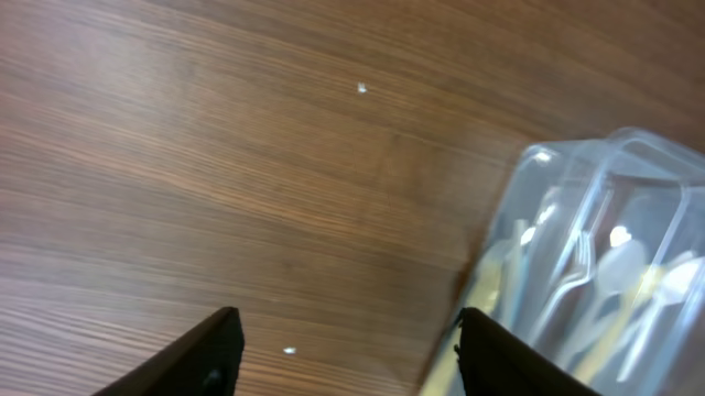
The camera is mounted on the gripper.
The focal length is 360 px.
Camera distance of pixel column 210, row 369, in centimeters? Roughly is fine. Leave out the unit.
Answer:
8
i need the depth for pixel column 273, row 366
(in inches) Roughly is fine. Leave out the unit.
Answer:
13
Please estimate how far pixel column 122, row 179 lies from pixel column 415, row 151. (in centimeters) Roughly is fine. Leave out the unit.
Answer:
24
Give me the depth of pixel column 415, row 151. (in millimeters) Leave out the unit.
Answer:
313
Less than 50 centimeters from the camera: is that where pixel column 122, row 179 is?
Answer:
Yes.
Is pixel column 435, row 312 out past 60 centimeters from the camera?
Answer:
No.
